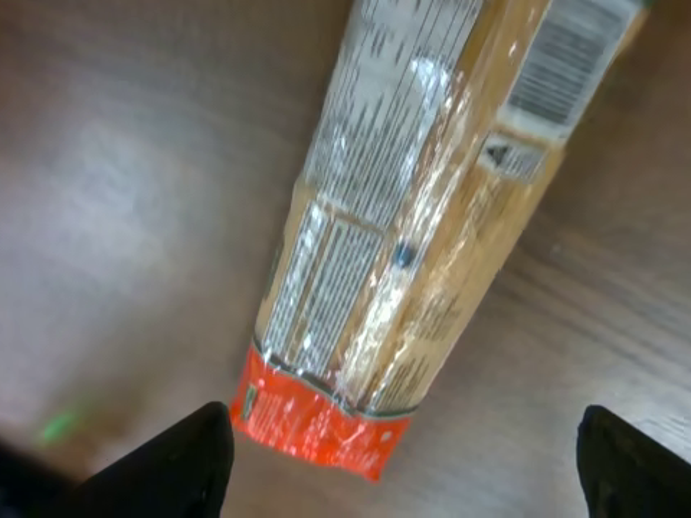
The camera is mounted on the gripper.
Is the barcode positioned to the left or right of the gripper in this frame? right
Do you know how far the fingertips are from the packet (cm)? 8.7
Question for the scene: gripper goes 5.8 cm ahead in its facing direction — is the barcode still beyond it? Yes.
